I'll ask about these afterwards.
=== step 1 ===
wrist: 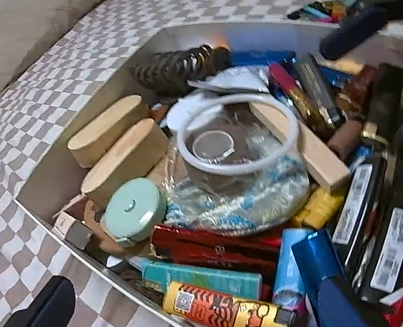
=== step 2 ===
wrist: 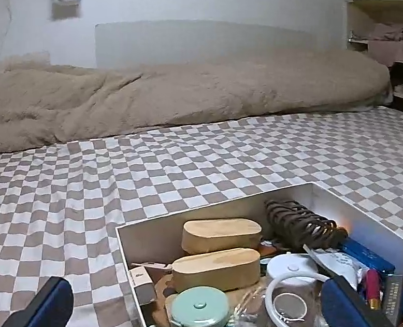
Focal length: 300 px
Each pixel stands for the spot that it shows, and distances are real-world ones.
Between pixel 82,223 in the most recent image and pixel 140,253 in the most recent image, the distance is 24.0cm.
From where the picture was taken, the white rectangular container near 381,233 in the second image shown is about 27.7cm away.
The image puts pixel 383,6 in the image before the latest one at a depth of 14.9cm.
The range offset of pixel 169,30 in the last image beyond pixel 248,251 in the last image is 94.6cm.
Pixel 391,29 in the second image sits 128.0cm from the camera.
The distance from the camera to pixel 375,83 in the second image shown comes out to 122.5cm.
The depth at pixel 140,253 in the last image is 30.7cm.
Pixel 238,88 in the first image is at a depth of 23.4cm.
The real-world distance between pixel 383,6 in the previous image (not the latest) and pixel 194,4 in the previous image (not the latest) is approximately 58.1cm.
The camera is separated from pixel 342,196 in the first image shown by 17.0cm.
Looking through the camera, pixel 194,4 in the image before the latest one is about 64.3cm away.
